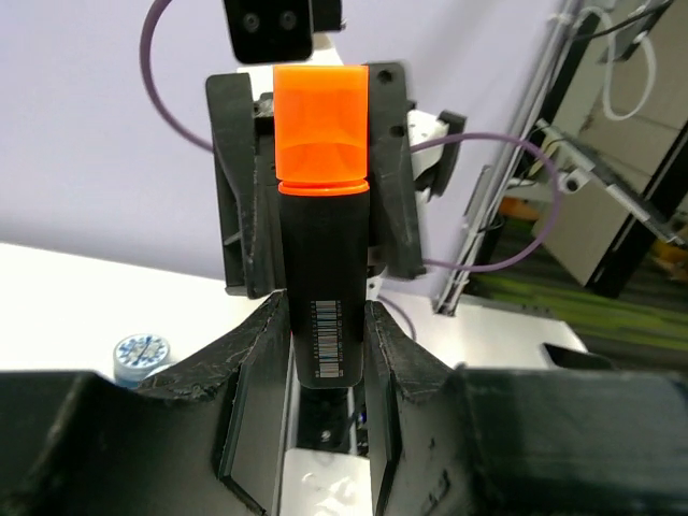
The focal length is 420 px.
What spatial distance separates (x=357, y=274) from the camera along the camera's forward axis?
133mm

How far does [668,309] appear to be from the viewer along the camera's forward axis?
3.326 meters

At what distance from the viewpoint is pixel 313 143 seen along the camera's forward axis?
0.115 metres

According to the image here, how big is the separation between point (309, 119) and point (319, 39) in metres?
0.142

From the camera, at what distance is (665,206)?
2.977 metres

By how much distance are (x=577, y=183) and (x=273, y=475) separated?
2.833ft

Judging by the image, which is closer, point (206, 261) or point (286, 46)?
point (286, 46)

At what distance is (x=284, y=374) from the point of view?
13.0 cm

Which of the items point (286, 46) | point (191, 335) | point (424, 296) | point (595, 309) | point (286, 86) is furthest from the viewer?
point (595, 309)

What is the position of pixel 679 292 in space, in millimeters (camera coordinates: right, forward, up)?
(2957, 3675, -274)

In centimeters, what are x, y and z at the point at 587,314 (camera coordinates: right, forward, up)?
(169.7, 292.0, -36.7)

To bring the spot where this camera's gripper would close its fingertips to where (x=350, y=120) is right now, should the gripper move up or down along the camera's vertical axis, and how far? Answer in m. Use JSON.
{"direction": "up", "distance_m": 0.055}

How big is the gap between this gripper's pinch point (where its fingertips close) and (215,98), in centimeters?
11.1

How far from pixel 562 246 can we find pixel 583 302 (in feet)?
2.206

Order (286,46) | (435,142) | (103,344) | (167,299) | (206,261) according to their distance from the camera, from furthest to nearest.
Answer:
(206,261) > (167,299) > (103,344) > (435,142) > (286,46)

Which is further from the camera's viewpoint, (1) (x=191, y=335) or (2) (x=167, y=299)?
(2) (x=167, y=299)

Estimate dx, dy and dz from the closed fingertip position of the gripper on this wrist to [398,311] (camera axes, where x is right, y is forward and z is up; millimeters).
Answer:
(112, 677, -80)

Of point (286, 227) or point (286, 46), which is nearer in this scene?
point (286, 227)

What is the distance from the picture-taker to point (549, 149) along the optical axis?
833mm

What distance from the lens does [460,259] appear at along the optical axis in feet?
2.646

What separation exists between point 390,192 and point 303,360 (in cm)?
6.7

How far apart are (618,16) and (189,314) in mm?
770

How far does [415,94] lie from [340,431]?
1.709 feet

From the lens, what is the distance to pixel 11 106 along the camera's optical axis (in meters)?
0.671

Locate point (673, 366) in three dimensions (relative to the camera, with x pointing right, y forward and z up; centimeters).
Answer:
(205.3, 260.1, -64.9)

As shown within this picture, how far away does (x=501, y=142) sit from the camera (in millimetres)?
717

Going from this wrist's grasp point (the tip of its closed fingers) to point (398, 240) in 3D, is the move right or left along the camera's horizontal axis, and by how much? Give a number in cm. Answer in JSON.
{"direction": "right", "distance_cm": 2.3}
